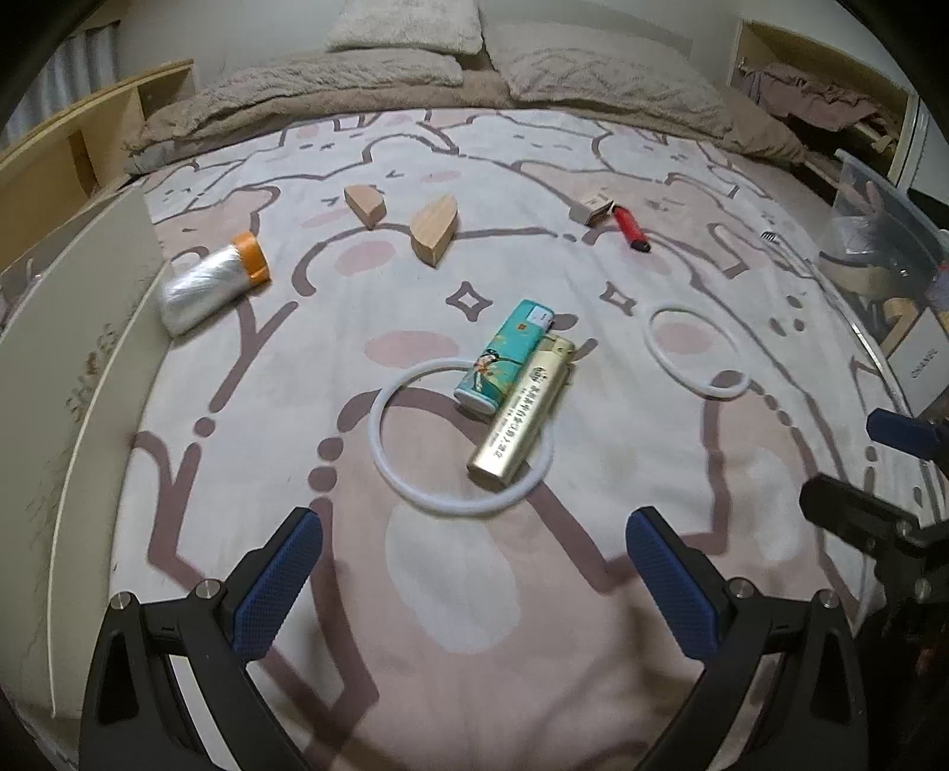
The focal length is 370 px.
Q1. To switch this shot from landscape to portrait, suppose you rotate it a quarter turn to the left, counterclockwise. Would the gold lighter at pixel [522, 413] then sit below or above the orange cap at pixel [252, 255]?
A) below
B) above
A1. B

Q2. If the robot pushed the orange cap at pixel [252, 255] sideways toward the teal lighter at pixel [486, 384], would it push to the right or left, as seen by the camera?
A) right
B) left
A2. A

